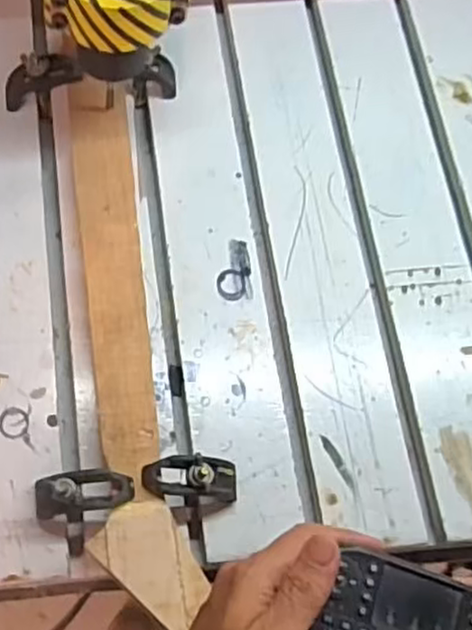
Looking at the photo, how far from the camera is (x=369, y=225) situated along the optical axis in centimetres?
73.8

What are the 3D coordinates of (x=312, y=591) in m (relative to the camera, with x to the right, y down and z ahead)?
(0.037, 0.143, 0.367)

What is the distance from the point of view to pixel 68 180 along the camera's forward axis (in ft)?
2.243

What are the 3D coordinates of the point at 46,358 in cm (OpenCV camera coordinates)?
(-17.7, 4.0, 62.4)

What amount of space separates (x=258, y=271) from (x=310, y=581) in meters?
0.375

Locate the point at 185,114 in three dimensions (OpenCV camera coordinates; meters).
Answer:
(-0.058, -0.212, 0.752)

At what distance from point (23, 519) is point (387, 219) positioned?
460mm

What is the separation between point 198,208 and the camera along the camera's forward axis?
71.4 cm

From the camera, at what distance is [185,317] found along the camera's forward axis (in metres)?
0.665

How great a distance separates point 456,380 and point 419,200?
0.190 meters

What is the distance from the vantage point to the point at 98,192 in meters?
0.666

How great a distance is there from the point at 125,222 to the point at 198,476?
0.826ft

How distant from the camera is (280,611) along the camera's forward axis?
36.3 centimetres

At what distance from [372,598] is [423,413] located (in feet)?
0.973

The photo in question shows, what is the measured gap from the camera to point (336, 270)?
71.3cm

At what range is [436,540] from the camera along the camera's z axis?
0.633 meters

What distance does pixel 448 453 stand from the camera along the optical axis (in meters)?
0.667

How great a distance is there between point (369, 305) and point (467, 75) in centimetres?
30.3
